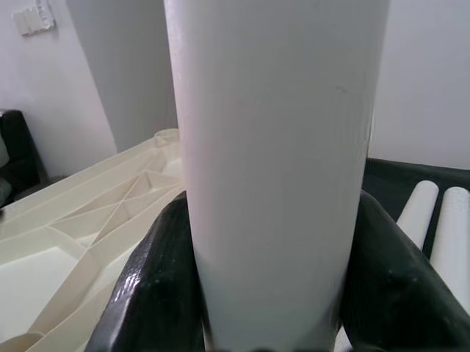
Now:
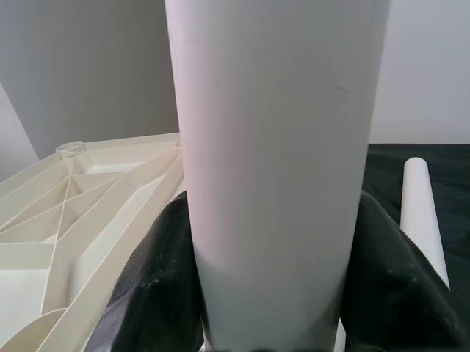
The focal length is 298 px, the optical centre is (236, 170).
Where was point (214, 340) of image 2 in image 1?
moved
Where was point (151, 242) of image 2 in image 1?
on the gripper
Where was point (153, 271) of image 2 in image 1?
on the gripper
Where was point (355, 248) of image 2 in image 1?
on the gripper
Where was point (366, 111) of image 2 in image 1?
moved
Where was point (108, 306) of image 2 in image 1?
on the gripper
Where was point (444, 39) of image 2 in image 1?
out of view
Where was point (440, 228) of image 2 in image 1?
out of view
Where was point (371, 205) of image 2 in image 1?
on the gripper
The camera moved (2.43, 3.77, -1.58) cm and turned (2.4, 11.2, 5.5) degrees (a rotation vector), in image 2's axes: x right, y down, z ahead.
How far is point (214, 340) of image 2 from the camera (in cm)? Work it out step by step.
Match in image 1: it moved, so can't triangulate
Estimated depth ≈ 6.9 cm
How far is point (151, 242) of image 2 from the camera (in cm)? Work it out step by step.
Match in image 1: it moves with the camera, so can't triangulate
Estimated depth ≈ 6.2 cm
